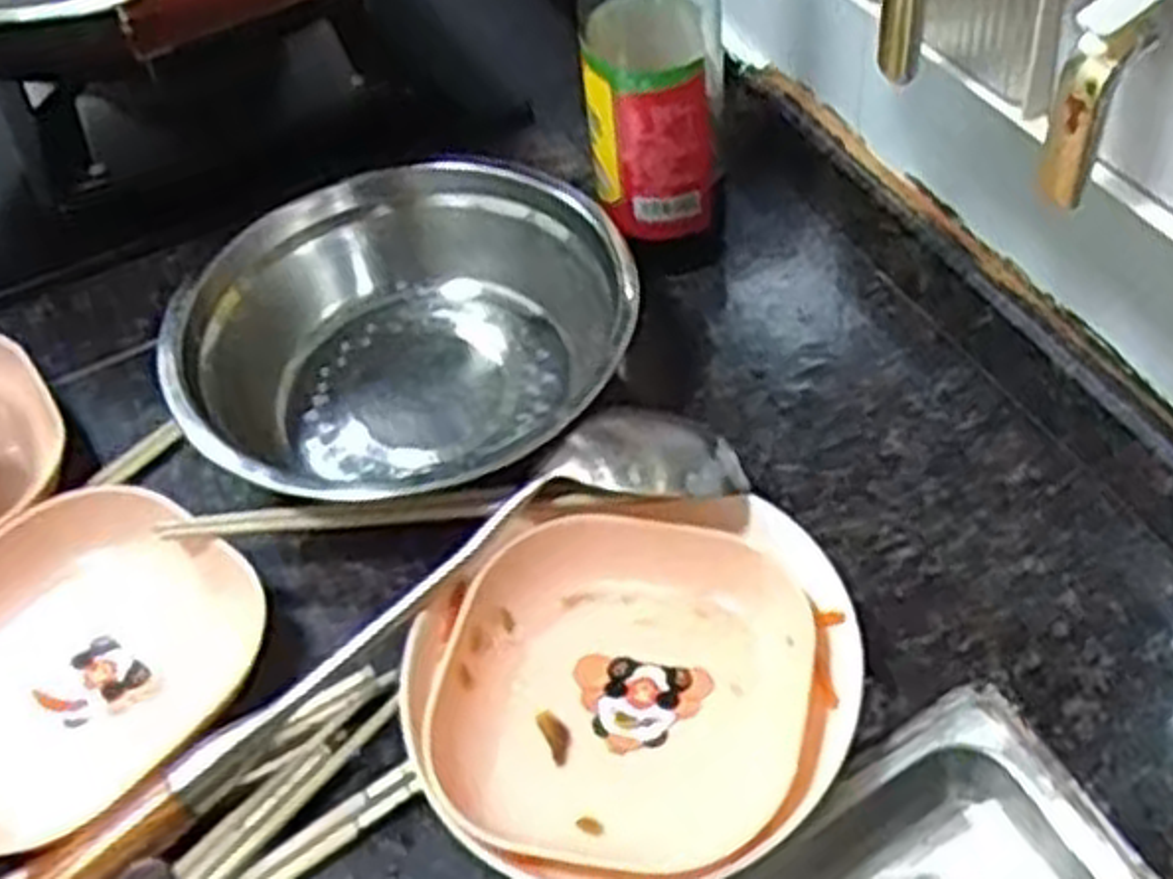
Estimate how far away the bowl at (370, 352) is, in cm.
59.9
